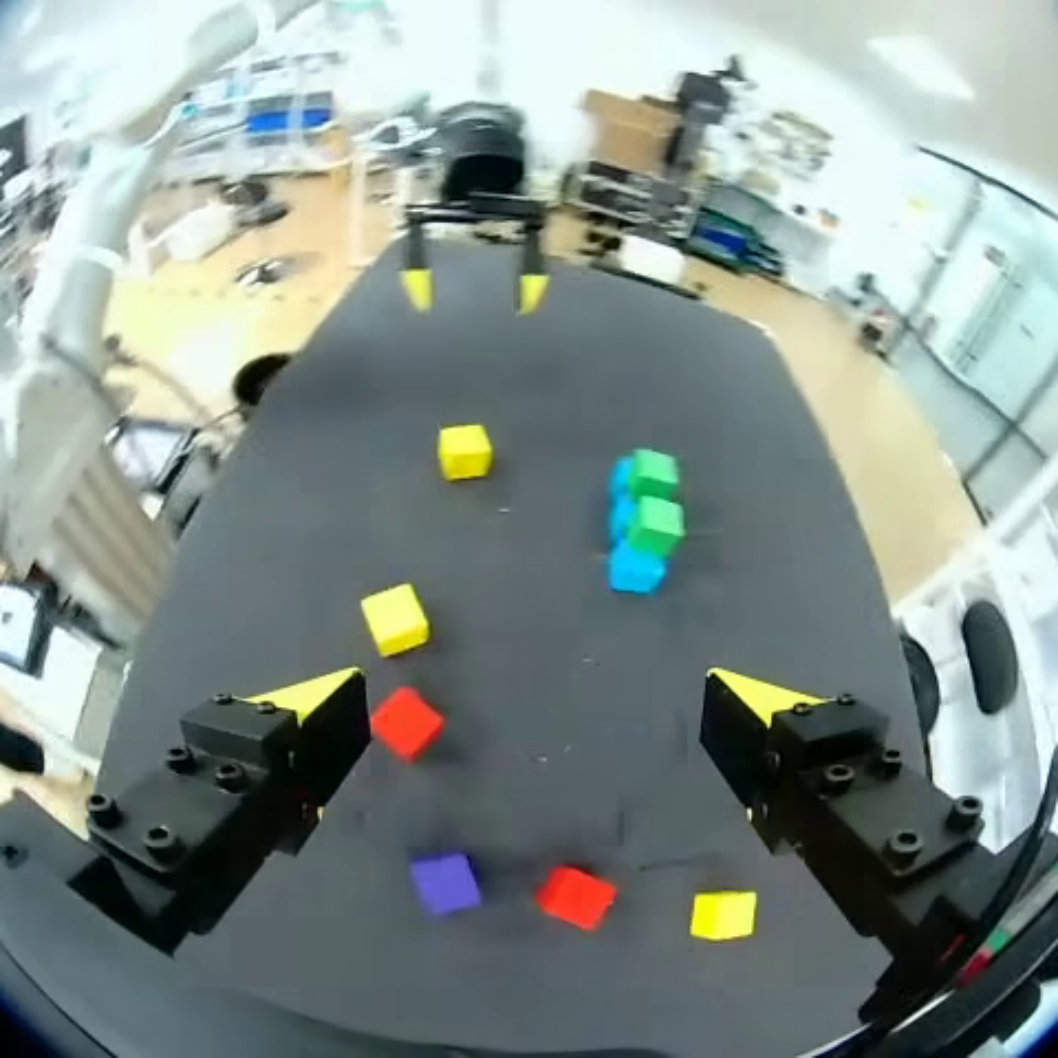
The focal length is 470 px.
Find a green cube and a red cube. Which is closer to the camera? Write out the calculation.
Green cube: at (657, 527), depth ~ 31.5 cm
Red cube: at (408, 726), depth ~ 22.4 cm
Compare the depths: 22.4 < 31.5
Answer: red cube
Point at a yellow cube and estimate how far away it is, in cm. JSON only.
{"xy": [393, 611], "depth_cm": 26.2}
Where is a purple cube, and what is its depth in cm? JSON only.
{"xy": [446, 887], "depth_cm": 17.5}
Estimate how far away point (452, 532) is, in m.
0.342
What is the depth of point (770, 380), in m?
0.630
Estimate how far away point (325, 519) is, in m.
0.320
